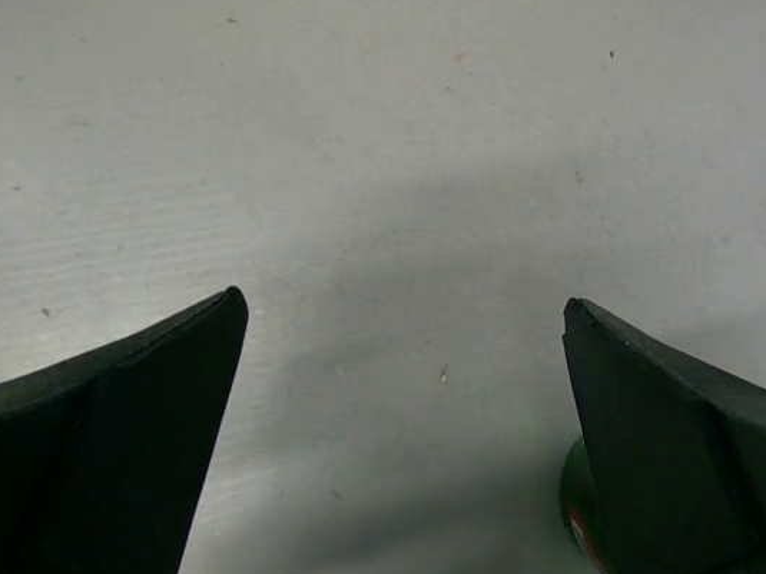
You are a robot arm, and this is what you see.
Does the green bottle seen at [580, 508] lie on the left-hand or right-hand side of the gripper? -> right
